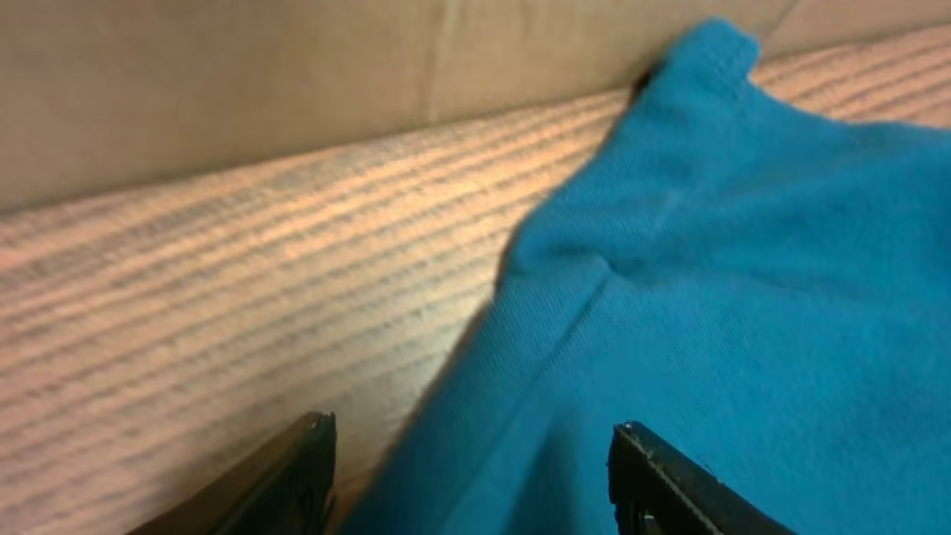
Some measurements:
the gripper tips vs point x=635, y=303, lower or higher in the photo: lower
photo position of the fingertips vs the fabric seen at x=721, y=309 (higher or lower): lower
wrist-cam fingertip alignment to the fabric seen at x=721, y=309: right 7 cm, up 0 cm
